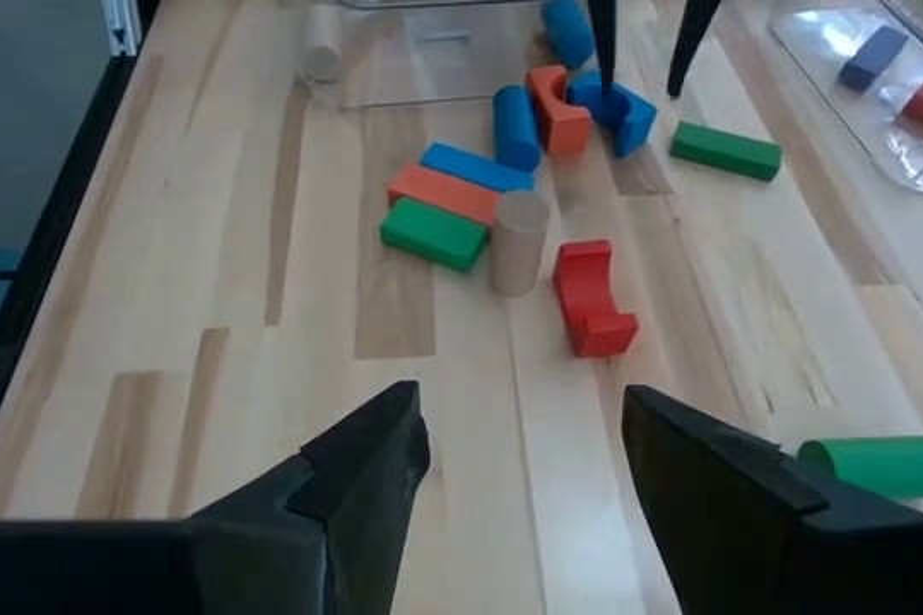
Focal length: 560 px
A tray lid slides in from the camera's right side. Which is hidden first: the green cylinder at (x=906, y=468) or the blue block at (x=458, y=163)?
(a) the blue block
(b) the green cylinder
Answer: (b)
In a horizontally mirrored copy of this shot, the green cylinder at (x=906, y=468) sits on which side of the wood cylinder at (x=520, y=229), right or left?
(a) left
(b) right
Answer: (a)
